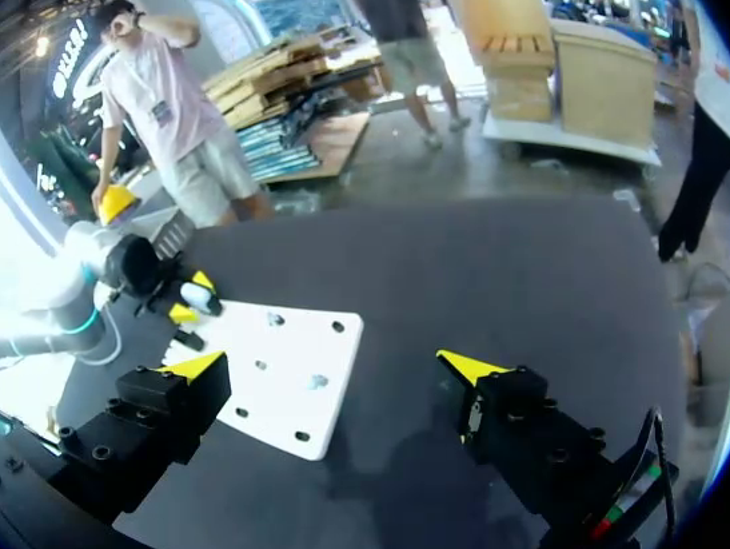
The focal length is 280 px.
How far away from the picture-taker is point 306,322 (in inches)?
12.39

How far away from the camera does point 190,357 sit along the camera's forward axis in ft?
1.097

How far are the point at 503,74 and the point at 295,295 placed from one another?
164.2 centimetres

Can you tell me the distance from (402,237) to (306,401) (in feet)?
0.746

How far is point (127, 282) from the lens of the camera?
309 millimetres

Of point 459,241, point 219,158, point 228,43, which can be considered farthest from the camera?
point 228,43

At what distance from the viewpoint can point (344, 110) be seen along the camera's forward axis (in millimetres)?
2453

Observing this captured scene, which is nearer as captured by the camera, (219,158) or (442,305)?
(442,305)

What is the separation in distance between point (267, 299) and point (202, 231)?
12.97 inches

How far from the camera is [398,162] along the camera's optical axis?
71.32 inches

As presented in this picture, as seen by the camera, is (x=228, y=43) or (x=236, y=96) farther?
(x=228, y=43)

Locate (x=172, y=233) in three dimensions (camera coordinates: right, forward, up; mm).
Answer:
(-420, 513, 86)

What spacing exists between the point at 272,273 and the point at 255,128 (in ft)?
5.139

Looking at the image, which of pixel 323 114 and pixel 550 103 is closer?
pixel 550 103

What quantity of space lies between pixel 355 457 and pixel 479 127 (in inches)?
85.33

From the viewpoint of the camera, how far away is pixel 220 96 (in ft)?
4.650

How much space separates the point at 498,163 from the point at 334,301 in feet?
5.204

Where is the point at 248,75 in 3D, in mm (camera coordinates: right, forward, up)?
(-722, 1364, 1269)

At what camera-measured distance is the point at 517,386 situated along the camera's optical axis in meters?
0.074

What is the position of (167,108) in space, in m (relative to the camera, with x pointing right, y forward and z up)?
(-0.724, 0.722, 0.610)

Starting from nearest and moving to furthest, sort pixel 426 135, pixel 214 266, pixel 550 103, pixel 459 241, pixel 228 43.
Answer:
1. pixel 459 241
2. pixel 214 266
3. pixel 550 103
4. pixel 426 135
5. pixel 228 43

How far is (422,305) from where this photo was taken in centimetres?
29.2

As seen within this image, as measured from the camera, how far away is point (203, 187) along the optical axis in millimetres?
959
